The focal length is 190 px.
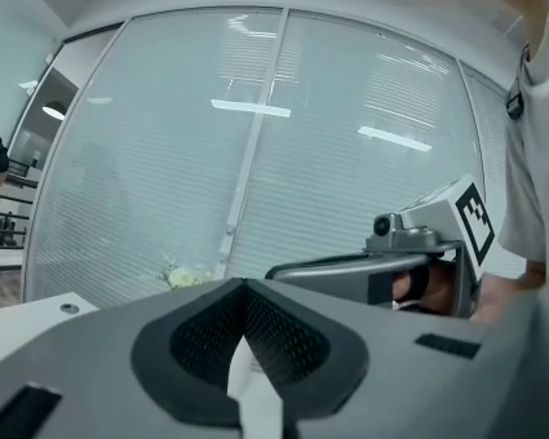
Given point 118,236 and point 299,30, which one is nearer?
point 118,236

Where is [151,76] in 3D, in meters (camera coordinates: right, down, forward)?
(-0.594, -0.697, 0.684)

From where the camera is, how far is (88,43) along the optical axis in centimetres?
78.2

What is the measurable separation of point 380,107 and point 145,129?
1.03m

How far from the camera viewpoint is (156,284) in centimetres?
63.6

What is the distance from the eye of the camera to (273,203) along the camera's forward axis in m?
0.67

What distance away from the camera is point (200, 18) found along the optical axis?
0.71 m

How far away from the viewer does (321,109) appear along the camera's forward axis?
70.1 centimetres

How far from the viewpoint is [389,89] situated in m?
0.72

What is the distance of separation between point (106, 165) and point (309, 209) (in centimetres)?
88.4

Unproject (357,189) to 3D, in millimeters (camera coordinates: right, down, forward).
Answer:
(302, -104, 688)

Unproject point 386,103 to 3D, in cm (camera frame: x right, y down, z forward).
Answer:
(50.9, -48.3, 71.7)

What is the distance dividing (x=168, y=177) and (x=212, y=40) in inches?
29.80

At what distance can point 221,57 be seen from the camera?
2.295 ft

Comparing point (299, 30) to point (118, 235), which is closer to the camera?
point (118, 235)

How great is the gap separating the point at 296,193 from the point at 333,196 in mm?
134

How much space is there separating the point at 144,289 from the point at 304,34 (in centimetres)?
137.5

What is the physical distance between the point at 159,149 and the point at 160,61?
1.757ft

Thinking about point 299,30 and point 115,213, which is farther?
point 299,30

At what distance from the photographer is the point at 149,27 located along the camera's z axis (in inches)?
27.62

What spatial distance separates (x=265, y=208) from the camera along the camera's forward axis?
67.0 centimetres
